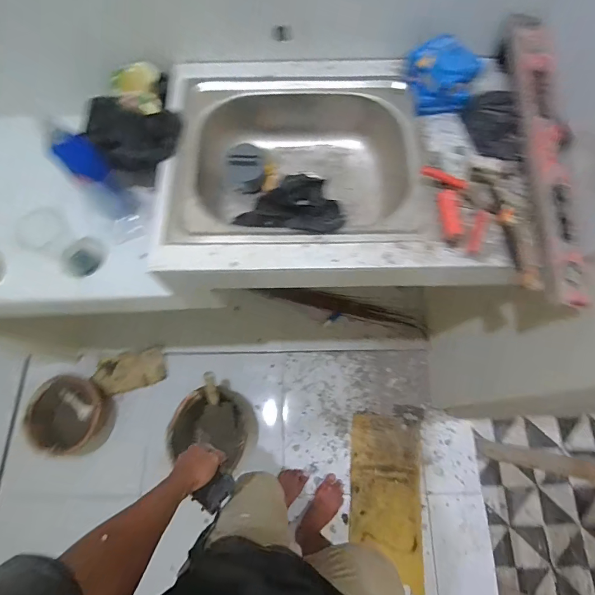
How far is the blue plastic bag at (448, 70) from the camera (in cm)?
71.8
